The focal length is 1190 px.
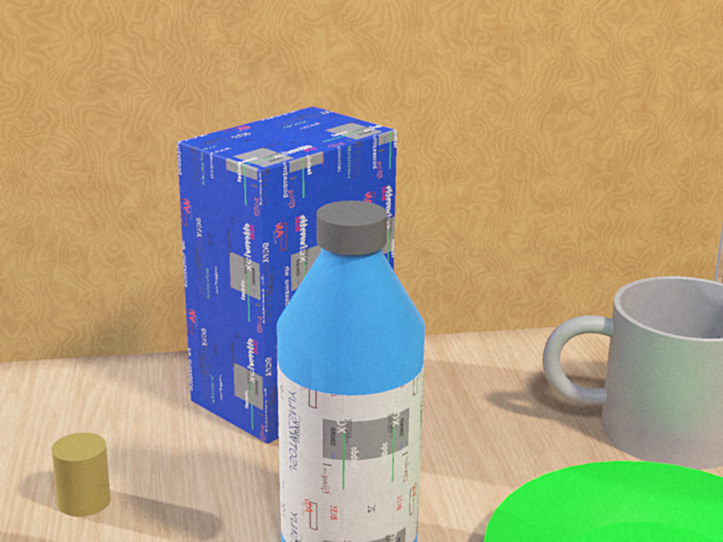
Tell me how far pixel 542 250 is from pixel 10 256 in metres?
0.401

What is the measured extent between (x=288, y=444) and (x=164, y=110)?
0.375m

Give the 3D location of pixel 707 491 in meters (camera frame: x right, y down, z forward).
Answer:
(0.174, 0.111, 0.598)

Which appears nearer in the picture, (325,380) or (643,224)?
(325,380)

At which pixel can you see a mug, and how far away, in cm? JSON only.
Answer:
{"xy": [656, 370], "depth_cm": 62.5}

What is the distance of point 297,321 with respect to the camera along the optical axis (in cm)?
50.7

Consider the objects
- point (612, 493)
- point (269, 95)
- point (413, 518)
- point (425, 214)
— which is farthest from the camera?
point (425, 214)

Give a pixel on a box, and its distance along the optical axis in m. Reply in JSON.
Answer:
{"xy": [265, 242], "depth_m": 0.611}

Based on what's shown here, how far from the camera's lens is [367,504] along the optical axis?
0.525 meters

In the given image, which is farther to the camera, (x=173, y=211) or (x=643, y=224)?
(x=643, y=224)

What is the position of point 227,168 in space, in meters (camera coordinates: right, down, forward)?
(-0.069, -0.053, 0.613)

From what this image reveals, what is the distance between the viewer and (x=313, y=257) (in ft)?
2.105

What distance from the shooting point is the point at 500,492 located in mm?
619

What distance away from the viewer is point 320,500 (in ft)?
1.727

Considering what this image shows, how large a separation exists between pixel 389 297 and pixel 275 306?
13.9cm

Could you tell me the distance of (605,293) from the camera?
95.1 centimetres

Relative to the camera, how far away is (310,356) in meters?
0.500

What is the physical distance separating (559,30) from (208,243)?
0.350 m

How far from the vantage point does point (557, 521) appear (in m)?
0.580
